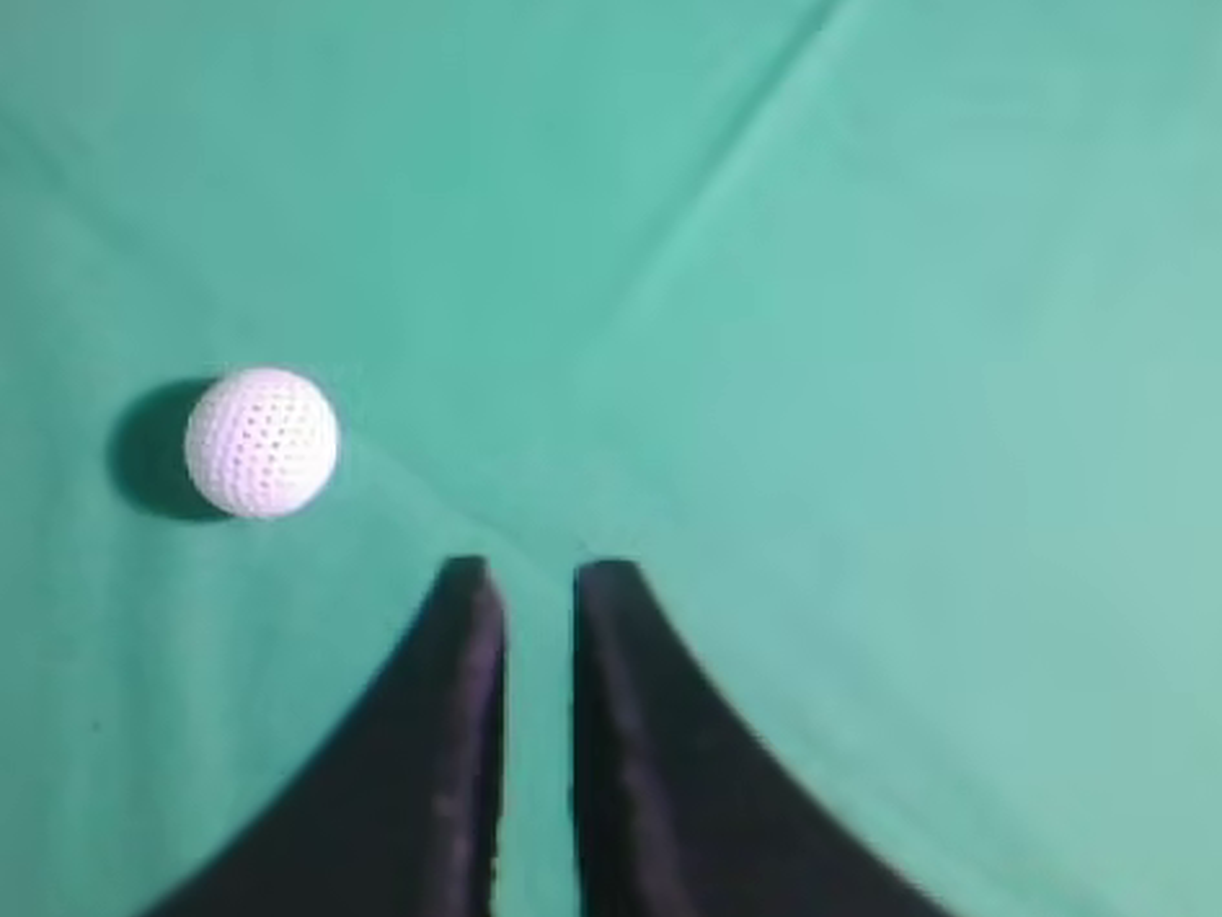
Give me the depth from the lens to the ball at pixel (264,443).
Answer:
318 millimetres.
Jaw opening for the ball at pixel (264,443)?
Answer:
41 millimetres.
